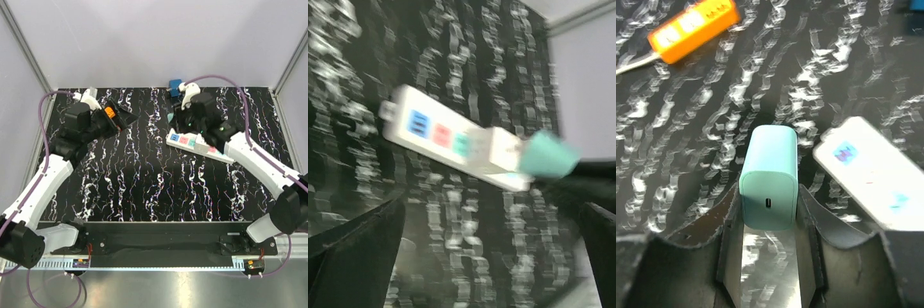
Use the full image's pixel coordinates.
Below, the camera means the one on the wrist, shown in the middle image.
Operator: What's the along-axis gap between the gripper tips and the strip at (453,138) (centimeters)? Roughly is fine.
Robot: 26 centimeters.
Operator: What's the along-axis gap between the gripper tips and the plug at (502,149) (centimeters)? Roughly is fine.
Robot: 24 centimeters.
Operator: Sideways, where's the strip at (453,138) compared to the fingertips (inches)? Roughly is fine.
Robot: Left 3 inches.
